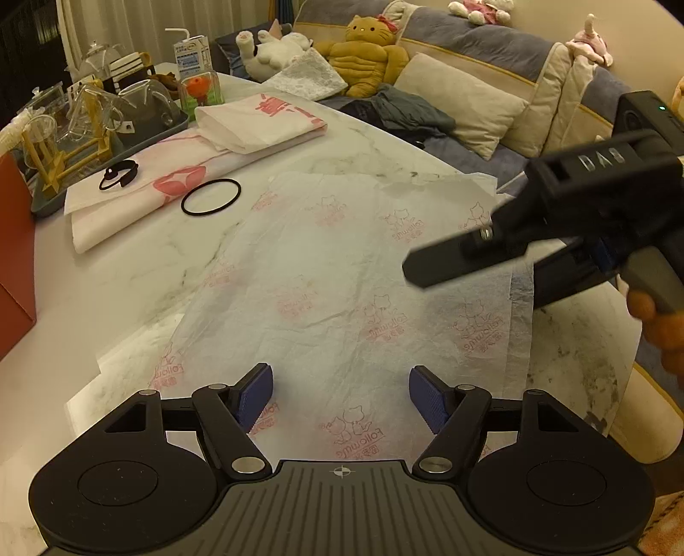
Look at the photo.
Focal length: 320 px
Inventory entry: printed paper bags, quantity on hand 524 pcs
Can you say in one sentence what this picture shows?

A thin white sheet or bag with pink printing lies on a pale marbled table in front of my gripper, with a sofa holding plush toys behind it.

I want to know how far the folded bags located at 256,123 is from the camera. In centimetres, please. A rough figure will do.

30 centimeters

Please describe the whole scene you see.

I see a light marbled table with a thin printed sheet or bag spread on it, a folded one further back, and a tray of clear glassware at the left. Behind the table is a grey and beige sofa with plush toys and a cushion. Another black gripper reaches in from the right, with a person's fingers visible beside it.

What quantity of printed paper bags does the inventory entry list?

524 pcs

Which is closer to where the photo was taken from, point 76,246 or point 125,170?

point 76,246

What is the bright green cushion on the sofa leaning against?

The cushion on the sofa is cream or beige, not bright green, and it leans against the sofa's backrest.

